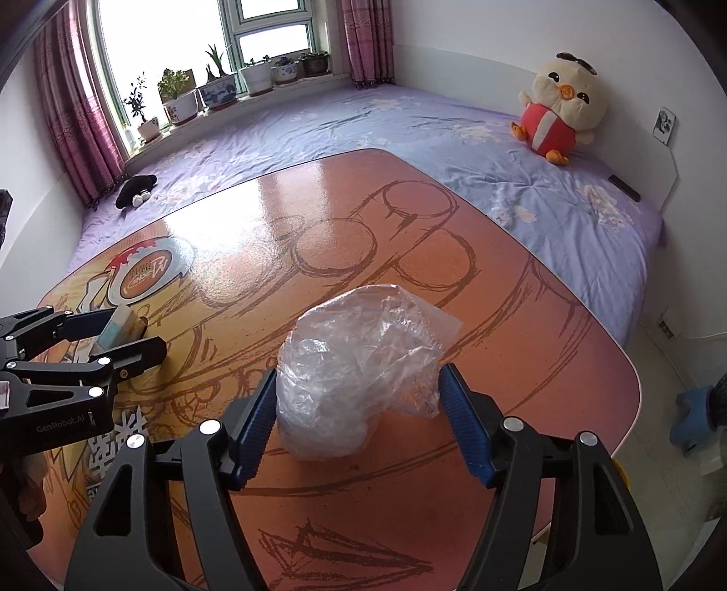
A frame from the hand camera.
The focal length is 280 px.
Q1. What distance is the point at 425,243 from the camera at?
A1. 19 cm

Q2. Tell me if the point at 391,272 is beyond 40 cm from the camera. Answer yes or no.
A2. No

Q3. Camera distance of the point at 277,418?
A3. 10 cm

Q4. depth of the point at 292,261
A4. 18 cm

Q5. Which of these two is further from the camera: the point at 346,430, the point at 481,252?
A5. The point at 481,252

